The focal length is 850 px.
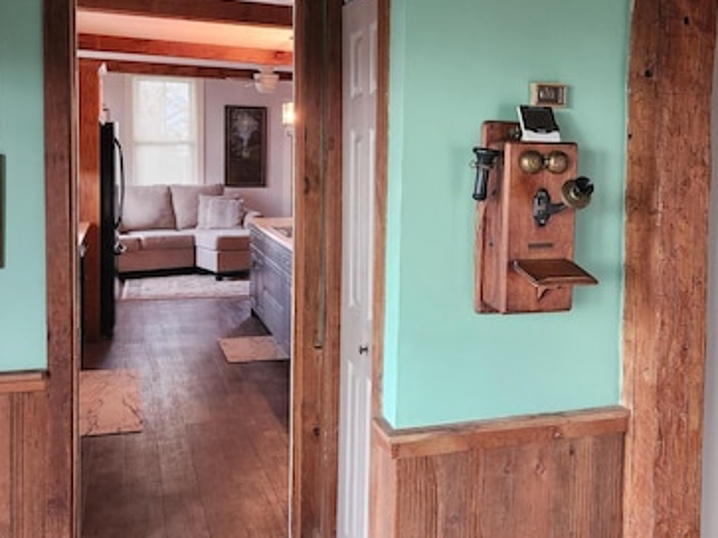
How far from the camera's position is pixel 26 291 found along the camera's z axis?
111 inches

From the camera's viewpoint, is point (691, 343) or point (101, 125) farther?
point (101, 125)

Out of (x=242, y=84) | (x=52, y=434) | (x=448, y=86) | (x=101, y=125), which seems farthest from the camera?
(x=242, y=84)

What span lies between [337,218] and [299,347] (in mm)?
491

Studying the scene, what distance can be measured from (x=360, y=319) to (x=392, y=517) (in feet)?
2.21

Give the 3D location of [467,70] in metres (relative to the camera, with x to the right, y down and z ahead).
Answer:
(0.28, -0.51, 2.14)

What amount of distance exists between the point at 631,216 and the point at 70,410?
189cm

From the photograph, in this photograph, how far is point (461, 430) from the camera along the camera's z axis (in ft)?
7.34

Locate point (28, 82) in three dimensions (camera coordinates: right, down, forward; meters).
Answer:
(-1.02, -0.58, 2.73)

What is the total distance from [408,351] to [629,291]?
25.9 inches

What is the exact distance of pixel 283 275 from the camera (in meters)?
6.11

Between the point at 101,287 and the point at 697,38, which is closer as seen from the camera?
the point at 697,38

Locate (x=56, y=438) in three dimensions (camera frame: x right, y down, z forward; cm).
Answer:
(-96, 54, 290)

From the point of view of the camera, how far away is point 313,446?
3.14m

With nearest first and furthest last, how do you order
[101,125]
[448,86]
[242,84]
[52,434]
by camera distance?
[448,86] → [52,434] → [101,125] → [242,84]

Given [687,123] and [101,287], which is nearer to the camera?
[687,123]

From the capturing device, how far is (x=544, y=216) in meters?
2.12

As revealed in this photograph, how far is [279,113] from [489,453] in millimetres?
9162

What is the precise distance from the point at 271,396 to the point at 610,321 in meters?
3.11

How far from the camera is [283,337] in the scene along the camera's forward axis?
640 cm

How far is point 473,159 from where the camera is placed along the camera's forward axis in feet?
7.10

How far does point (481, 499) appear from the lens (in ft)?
7.49

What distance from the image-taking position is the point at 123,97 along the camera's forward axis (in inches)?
403
